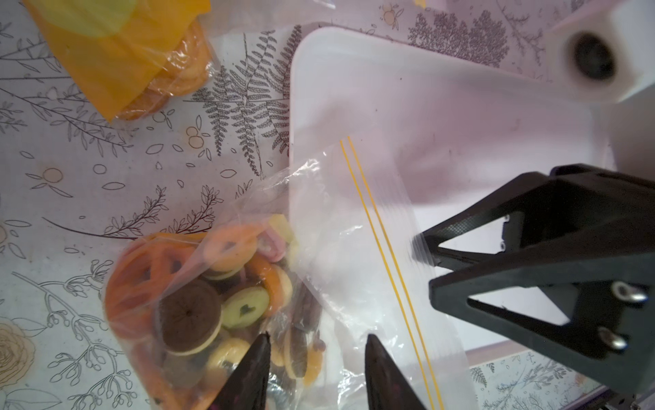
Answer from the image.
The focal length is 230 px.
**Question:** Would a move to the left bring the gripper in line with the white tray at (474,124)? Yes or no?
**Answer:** no

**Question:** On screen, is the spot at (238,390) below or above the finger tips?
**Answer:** below

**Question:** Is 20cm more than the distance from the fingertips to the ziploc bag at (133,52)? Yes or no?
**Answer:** yes

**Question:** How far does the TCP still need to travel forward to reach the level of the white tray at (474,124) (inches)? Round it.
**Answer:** about 7in

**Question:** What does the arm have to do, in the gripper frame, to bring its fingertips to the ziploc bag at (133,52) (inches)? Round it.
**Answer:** 4in left, 4in up, 3in forward

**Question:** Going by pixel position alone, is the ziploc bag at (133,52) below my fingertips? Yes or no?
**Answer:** no

